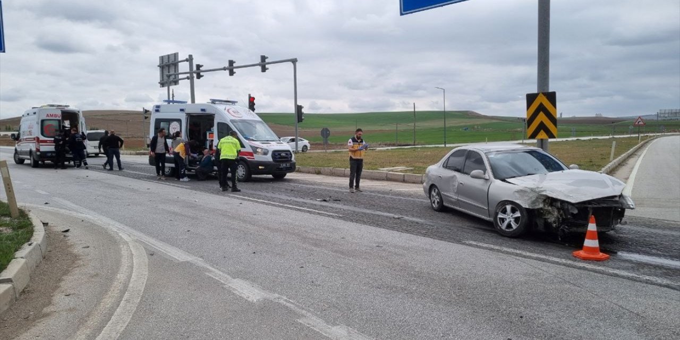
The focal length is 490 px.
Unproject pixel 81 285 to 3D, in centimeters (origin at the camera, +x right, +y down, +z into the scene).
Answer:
(-278, 123, 530)

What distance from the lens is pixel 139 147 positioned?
45688mm

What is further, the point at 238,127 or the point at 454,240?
the point at 238,127

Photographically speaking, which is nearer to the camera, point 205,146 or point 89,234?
point 89,234

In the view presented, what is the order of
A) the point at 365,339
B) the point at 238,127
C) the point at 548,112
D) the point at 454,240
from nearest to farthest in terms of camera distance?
1. the point at 365,339
2. the point at 454,240
3. the point at 548,112
4. the point at 238,127

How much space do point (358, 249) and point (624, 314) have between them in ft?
10.7

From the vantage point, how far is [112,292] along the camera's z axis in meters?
5.04

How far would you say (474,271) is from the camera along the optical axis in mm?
5660

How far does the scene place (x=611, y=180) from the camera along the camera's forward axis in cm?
738

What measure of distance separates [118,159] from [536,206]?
17.3 meters

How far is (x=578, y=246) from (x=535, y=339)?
143 inches

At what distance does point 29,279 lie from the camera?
17.6 ft

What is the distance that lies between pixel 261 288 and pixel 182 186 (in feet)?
33.7

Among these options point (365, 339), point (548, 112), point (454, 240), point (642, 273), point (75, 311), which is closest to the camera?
point (365, 339)

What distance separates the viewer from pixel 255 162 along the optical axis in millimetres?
15453

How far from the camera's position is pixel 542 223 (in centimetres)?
708

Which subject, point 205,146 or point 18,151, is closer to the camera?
point 205,146

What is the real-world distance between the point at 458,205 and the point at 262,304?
5484mm

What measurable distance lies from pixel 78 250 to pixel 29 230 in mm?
845

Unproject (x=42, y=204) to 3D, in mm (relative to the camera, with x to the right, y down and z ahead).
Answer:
(-6631, 763, 11008)

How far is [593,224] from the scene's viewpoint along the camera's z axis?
20.4ft

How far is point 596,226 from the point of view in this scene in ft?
22.9

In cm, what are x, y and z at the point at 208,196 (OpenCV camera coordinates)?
(-330, 67, 1241)
